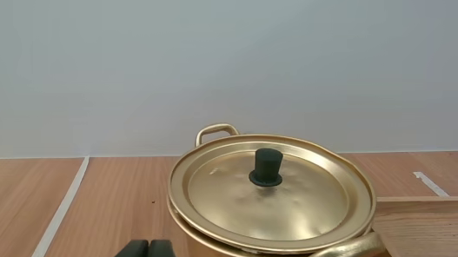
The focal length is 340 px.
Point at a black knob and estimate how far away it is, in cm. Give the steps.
Position in the image: (267, 168)
Opposite edges: (265, 187), (266, 148)
Span in pixels = sqrt((266 - 265)^2 + (187 - 148)^2) = 39 px
Physical span ≈ 3.3 cm
Depth = focal length * physical span / span in pixels = 340 * 3.3 / 39 = 28.8 cm
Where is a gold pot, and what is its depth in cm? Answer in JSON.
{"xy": [272, 249], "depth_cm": 22.1}
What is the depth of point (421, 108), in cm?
46.3
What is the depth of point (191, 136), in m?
0.49
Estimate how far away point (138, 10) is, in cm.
40.5
